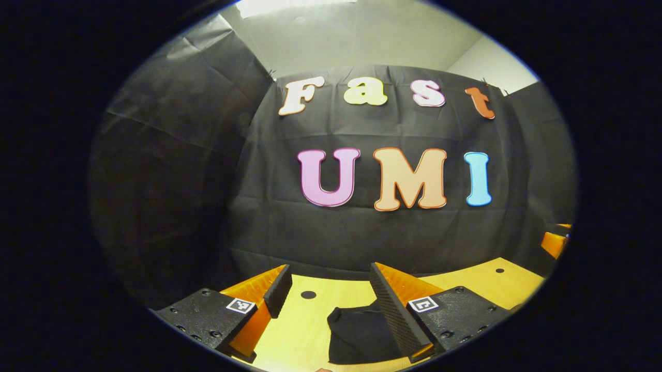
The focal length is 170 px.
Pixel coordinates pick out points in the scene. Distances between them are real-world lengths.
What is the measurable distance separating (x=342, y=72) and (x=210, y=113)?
2.632 feet

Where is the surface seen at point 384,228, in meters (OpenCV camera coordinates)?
(0.222, 0.192, 0.637)

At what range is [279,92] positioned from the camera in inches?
34.13

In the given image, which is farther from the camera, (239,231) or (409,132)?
(239,231)

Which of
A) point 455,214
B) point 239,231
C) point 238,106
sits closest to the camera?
point 455,214

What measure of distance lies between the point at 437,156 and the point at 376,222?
0.429 m

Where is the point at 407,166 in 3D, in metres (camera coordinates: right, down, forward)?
(0.319, -0.104, 0.625)

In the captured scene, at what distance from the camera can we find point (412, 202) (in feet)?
2.018

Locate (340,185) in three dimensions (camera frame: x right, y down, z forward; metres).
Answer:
(0.038, -0.011, 0.700)

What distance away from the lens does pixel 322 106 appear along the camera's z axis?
780 mm

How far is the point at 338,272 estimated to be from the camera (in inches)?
26.27

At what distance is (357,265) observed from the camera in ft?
2.142

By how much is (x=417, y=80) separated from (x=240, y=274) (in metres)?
1.677

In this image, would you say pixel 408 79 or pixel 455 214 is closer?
pixel 455 214

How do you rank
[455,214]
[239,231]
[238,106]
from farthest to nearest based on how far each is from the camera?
[239,231], [238,106], [455,214]

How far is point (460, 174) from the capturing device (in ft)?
1.866

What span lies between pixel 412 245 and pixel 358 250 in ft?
0.779

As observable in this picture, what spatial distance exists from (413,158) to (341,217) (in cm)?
42.3

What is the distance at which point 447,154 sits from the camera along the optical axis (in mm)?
590

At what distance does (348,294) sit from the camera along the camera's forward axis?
0.436m

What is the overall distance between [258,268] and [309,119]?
3.169 ft

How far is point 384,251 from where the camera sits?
0.629m

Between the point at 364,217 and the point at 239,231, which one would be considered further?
the point at 239,231
